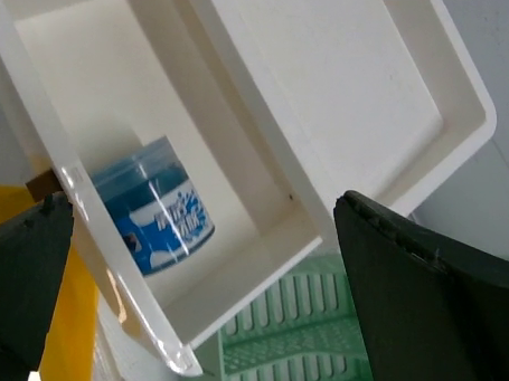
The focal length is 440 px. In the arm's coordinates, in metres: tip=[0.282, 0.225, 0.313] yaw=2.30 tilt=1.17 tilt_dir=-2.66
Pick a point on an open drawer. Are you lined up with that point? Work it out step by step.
Open drawer: at (91, 64)
Spot straight below the gripper: (95, 221)
Offset right in the image ≈ 0.008 m
Offset up in the image ≈ 0.115 m
Image right, in the arm's axes = (cos(yaw), sin(yaw)) = (cos(2.30), sin(2.30)) = (-0.666, 0.746)
Image up, in the arm's axes = (-sin(yaw), cos(yaw)) = (-0.746, -0.666)
Move = offset right × image right + offset up × image up = 0.008 × (-0.666, 0.746) + 0.115 × (-0.746, -0.666) = (-0.091, -0.071) m
Goal = tip + move = (0.282, 0.225) + (-0.091, -0.071) = (0.191, 0.154) m
Distance to move = √((-0.091)² + (-0.071)²) = 0.115 m
Lined up (within 0.02 m)? 0.115 ≥ 0.02, so no
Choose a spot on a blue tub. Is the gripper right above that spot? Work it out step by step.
Blue tub: at (156, 203)
Spot straight below the gripper: (95, 221)
Offset right in the image ≈ 0.035 m
Offset up in the image ≈ 0.012 m
Image right, in the arm's axes = (cos(yaw), sin(yaw)) = (cos(2.30), sin(2.30)) = (-0.666, 0.746)
Image up, in the arm's axes = (-sin(yaw), cos(yaw)) = (-0.746, -0.666)
Move = offset right × image right + offset up × image up = 0.035 × (-0.666, 0.746) + 0.012 × (-0.746, -0.666) = (-0.032, 0.018) m
Goal = tip + move = (0.282, 0.225) + (-0.032, 0.018) = (0.250, 0.243) m
Distance to move = √((-0.032)² + 0.018²) = 0.037 m
Lined up (within 0.02 m)? 0.037 ≥ 0.02, so no
